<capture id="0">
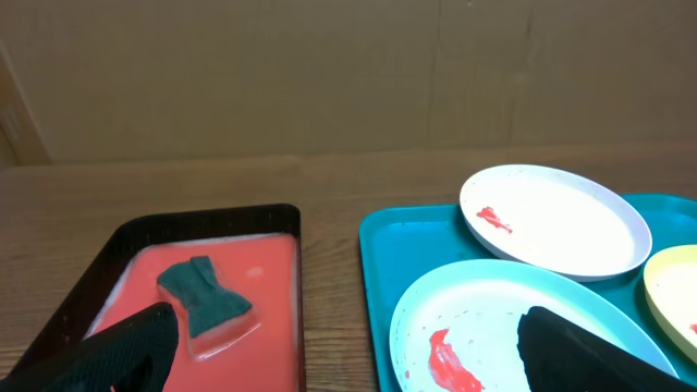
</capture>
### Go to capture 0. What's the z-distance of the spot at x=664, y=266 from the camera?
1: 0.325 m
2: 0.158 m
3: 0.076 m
1

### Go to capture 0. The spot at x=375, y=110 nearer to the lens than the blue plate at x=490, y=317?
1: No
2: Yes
1

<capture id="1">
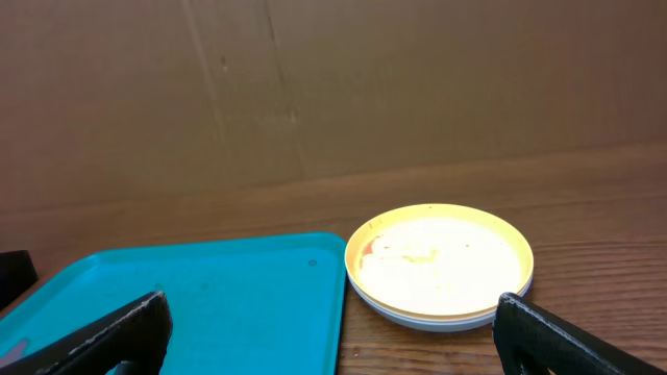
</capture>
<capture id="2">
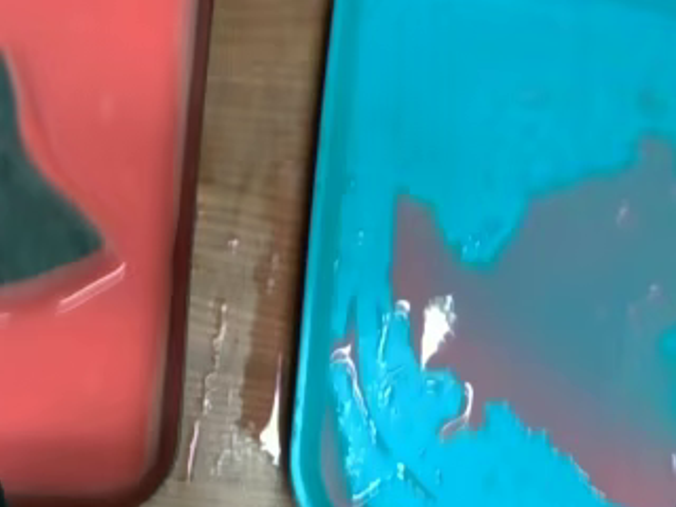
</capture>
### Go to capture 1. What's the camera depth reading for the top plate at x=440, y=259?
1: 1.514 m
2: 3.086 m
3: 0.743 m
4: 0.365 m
4

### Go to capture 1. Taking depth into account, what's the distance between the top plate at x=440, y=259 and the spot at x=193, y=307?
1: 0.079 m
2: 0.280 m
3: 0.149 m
2

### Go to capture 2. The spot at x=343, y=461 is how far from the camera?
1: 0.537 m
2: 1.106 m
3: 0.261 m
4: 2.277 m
3

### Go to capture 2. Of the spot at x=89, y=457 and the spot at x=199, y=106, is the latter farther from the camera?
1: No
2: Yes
2

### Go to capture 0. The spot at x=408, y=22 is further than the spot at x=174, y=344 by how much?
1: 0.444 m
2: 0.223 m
1

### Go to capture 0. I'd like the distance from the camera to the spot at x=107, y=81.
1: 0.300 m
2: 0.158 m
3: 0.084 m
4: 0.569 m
4

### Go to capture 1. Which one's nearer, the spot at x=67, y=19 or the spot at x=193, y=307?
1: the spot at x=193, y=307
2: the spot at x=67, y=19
1

